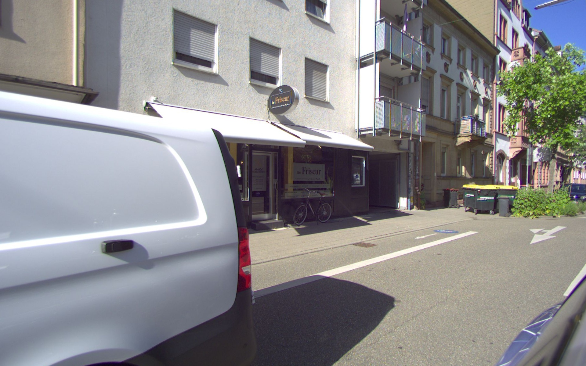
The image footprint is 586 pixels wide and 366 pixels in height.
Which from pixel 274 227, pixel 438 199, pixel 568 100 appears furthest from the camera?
pixel 438 199

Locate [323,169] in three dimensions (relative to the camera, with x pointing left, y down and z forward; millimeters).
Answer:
(-1236, -358, 10864)

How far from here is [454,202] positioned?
1649 cm

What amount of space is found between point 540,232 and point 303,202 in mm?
7103

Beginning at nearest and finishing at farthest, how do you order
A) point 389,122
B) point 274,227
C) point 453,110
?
point 274,227
point 389,122
point 453,110

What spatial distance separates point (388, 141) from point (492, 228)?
5415 mm

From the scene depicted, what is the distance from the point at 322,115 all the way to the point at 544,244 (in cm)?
717

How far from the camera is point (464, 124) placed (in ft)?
59.0

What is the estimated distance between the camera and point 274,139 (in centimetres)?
716

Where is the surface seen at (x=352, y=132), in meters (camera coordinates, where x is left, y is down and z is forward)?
(-2.54, -1.79, 12.08)

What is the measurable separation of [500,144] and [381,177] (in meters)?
14.1

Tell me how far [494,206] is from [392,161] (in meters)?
5.00

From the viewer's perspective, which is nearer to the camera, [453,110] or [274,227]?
[274,227]

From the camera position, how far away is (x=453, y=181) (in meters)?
18.1

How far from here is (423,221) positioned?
11.2m

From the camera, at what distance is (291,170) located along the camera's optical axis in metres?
10.1

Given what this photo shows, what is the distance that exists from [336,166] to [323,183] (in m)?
0.96

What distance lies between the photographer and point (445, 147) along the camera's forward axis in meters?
17.8

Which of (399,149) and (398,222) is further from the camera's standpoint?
(399,149)

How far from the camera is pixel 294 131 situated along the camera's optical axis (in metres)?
8.83

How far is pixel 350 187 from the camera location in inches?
471

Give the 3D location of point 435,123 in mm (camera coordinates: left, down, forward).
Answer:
(-8040, -2931, 16639)

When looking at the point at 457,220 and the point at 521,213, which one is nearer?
the point at 457,220
